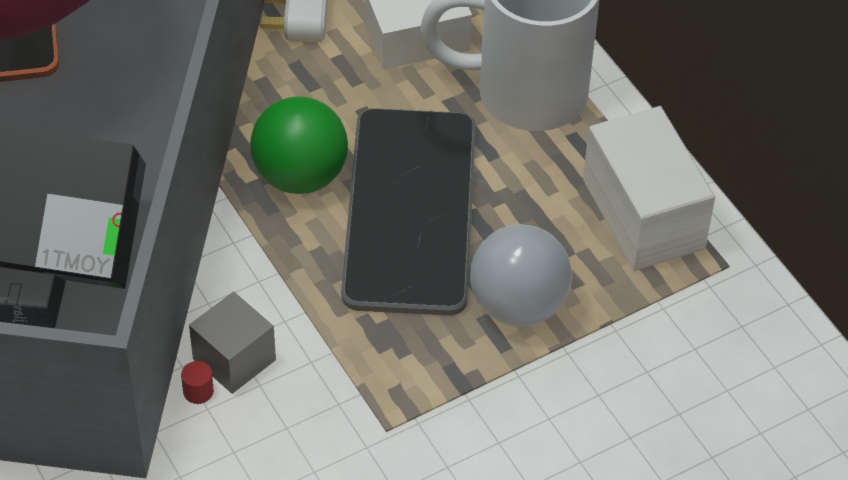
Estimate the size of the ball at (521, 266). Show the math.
Real size ~ 5.6 cm
Edge pixels: (521, 225), (521, 326)
Apparent size = 326 - 225 = 101 px
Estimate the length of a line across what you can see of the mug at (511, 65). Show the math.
Real size ~ 8.8 cm
Edge pixels: (447, 65), (591, 65)
Apparent size = 591 - 447 = 144 px
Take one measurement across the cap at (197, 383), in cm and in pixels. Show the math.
Real size ~ 2.3 cm
Edge pixels: (195, 361), (199, 403)
Apparent size = sqrt((199 - 195)**2 + (403 - 361)**2) = 42 px
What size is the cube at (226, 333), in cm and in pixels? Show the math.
Real size ~ 4.5 cm
Edge pixels: (208, 310), (257, 373)
Apparent size = sqrt((257 - 208)**2 + (373 - 310)**2) = 80 px
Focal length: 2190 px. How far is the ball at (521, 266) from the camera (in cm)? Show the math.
Distance from the camera = focal length * real size / apparent size = 2190 * 5.6 / 101 = 121.4 cm
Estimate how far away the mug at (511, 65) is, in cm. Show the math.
Distance from the camera = focal length * real size / apparent size = 2190 * 8.8 / 144 = 133.8 cm
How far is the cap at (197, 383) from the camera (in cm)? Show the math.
Distance from the camera = focal length * real size / apparent size = 2190 * 2.3 / 42 = 119.9 cm
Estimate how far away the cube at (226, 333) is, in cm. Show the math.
Distance from the camera = focal length * real size / apparent size = 2190 * 4.5 / 80 = 123.2 cm
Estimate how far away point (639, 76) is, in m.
2.066
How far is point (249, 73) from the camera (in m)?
1.347
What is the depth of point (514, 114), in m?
1.314
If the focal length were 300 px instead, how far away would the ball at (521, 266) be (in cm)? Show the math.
Distance from the camera = focal length * real size / apparent size = 300 * 5.6 / 101 = 16.6 cm
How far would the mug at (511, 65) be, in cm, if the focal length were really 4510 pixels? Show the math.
Distance from the camera = focal length * real size / apparent size = 4510 * 8.8 / 144 = 275.6 cm
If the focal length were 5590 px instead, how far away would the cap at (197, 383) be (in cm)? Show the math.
Distance from the camera = focal length * real size / apparent size = 5590 * 2.3 / 42 = 306.1 cm
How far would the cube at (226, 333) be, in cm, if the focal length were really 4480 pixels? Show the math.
Distance from the camera = focal length * real size / apparent size = 4480 * 4.5 / 80 = 252.0 cm
